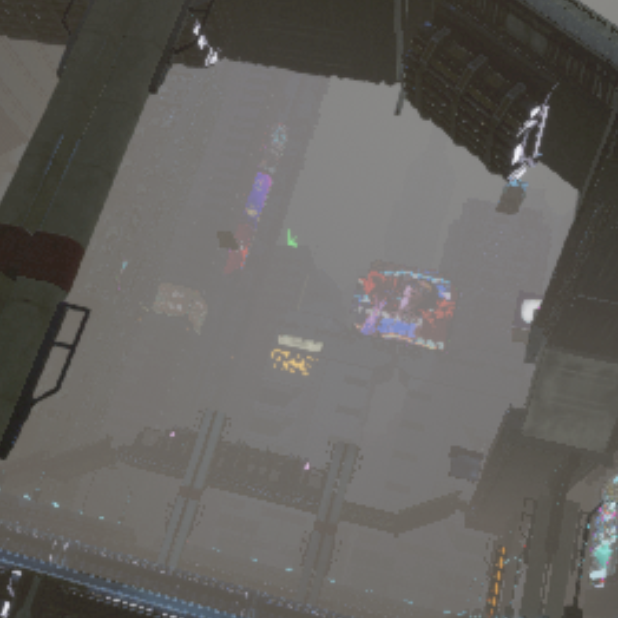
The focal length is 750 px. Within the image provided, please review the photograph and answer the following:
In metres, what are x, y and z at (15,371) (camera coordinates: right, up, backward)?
(-5.90, -1.27, -15.80)

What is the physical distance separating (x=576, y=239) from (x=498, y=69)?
8348 millimetres

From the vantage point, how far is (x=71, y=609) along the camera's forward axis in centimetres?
2123

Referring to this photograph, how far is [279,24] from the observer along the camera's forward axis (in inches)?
930

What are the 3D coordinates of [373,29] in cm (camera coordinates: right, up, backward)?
(202, 835, -2255)

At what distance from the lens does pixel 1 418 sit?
15552 mm

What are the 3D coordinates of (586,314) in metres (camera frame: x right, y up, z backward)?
(11.24, -0.22, -29.63)

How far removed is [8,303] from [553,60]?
1428 cm

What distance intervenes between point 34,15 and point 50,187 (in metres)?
10.1

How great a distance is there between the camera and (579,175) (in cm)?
2172

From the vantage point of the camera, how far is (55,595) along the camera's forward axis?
21281mm

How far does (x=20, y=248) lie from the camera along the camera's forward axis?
671 inches

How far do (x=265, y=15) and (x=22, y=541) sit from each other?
42.9m

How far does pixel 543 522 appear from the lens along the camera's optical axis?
132 feet

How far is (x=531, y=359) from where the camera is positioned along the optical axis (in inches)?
1376

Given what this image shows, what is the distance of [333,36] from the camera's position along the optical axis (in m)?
23.4
